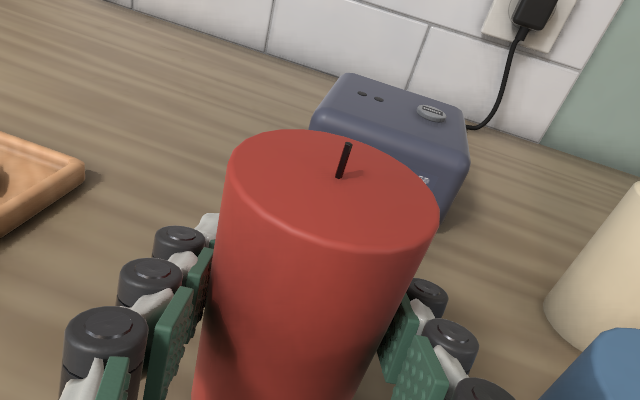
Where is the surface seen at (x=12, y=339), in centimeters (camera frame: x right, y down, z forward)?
(-13.3, 6.0, 18.7)

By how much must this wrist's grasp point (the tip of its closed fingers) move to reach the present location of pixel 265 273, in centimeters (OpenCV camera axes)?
(-0.5, -1.1, -5.0)

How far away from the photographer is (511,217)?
390mm

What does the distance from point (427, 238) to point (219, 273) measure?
0.053 meters

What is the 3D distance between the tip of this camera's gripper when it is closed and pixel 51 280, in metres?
0.145

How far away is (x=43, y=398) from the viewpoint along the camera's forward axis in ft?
0.560

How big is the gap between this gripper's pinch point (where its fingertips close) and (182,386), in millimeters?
86

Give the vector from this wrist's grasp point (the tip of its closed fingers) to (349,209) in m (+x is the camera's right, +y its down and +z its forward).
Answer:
(0.014, -0.026, -0.047)

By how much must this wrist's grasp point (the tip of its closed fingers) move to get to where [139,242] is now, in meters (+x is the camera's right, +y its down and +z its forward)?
(-0.098, -0.003, 0.105)

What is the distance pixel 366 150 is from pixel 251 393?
3.00 inches

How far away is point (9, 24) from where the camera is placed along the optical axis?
1.521 ft

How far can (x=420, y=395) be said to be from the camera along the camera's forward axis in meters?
0.100

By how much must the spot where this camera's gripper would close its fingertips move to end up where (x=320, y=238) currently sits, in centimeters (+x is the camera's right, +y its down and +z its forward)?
(0.7, -2.0, -5.8)

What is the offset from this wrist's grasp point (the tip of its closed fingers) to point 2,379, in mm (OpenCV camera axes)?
(-120, 44, 26)

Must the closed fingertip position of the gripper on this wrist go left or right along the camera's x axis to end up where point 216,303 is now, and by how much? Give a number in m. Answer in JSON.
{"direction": "left", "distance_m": 0.021}

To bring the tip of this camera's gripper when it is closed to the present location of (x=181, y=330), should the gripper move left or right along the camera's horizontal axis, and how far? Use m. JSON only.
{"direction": "left", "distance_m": 0.024}

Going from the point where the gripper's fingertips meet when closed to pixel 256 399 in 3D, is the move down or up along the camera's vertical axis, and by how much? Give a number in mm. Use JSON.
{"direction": "down", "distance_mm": 27}

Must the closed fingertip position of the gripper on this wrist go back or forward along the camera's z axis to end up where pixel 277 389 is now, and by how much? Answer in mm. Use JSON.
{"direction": "back", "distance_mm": 32}

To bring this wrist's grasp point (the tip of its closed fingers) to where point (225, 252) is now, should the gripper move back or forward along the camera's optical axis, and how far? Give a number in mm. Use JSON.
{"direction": "back", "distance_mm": 41}

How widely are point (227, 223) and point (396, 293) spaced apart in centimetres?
4.4
